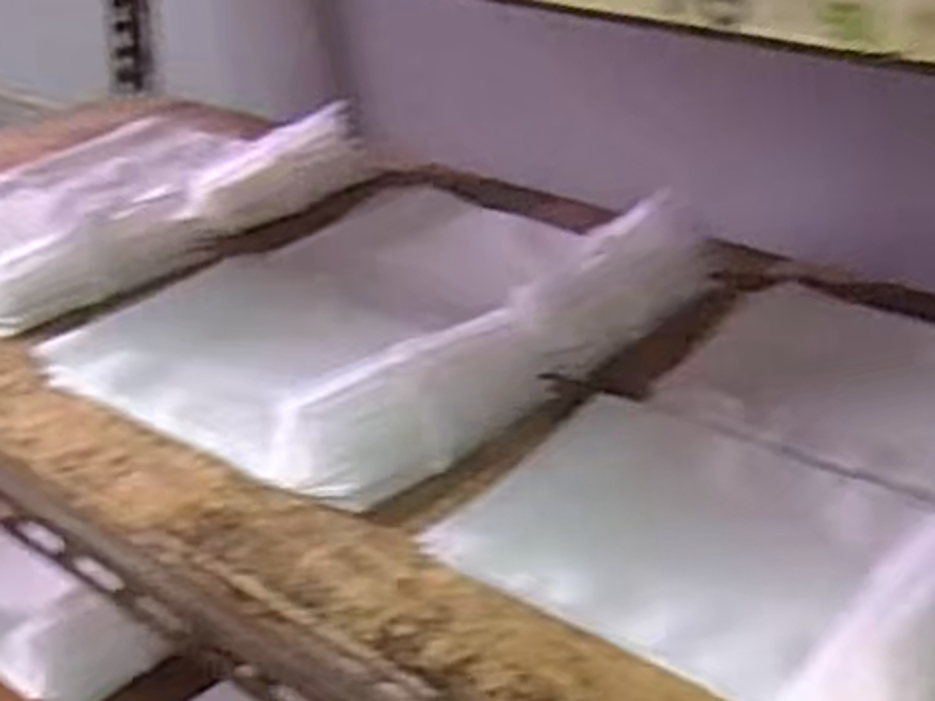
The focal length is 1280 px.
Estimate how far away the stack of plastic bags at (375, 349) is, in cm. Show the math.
Edge pixels: (146, 425), (670, 197)
Actual size ≈ 36.3 cm
Size in the image = √((670 - 146)² + (425 - 197)²) = 571 px
Depth = focal length × actual size / size in the image = 1280 × 36.3 / 571 = 81.4 cm
